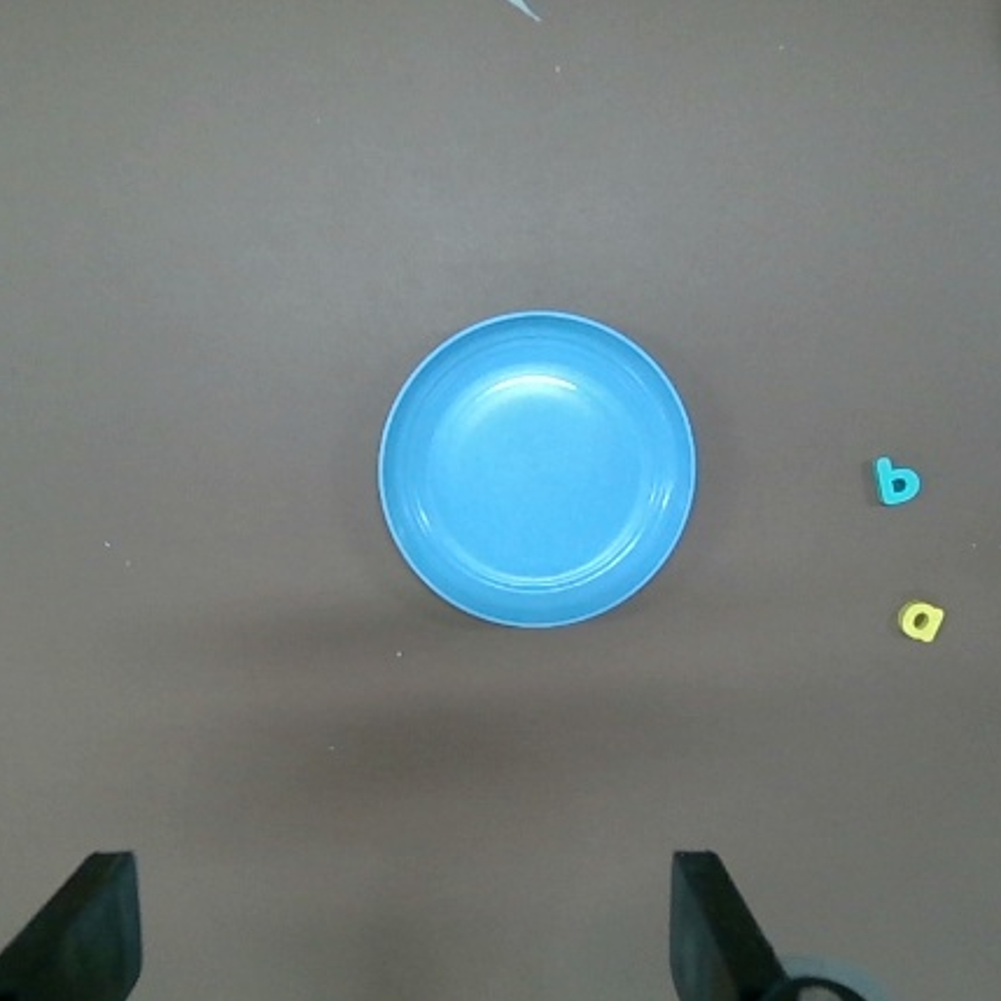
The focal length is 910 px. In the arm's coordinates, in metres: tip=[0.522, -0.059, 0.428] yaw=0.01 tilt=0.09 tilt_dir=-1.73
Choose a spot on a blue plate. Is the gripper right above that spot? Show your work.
Blue plate: pixel (537, 451)
Spot straight below the gripper: (458, 509)
Gap right in the image ≈ 0.051 m
Gap up in the image ≈ 0.035 m
Image right, in the arm's axes = (cos(yaw), sin(yaw)) = (cos(0.01), sin(0.01)) = (1.000, 0.010)
Image up, in the arm's axes = (-sin(yaw), cos(yaw)) = (-0.010, 1.000)
Move = gap right × image right + gap up × image up = 0.051 × (1.000, 0.010) + 0.035 × (-0.010, 1.000) = (0.051, 0.036) m
Goal = tip + move = (0.522, -0.059) + (0.051, 0.036) = (0.573, -0.023) m
Length of the move = √(0.051² + 0.036²) = 0.062 m
Lined up (within 0.02 m)? 0.062 ≥ 0.02, so no
